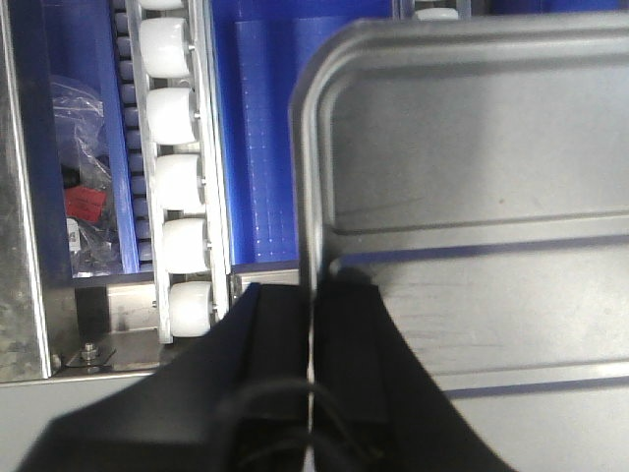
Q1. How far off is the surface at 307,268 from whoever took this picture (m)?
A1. About 0.114m from the camera.

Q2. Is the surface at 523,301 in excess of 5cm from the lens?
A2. Yep.

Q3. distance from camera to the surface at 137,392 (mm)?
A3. 71mm or so.

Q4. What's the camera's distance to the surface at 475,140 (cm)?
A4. The camera is 11.3cm from the surface at 475,140.

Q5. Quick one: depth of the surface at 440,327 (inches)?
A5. Approximately 5.2in.

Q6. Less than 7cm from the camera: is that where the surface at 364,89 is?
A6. Nope.

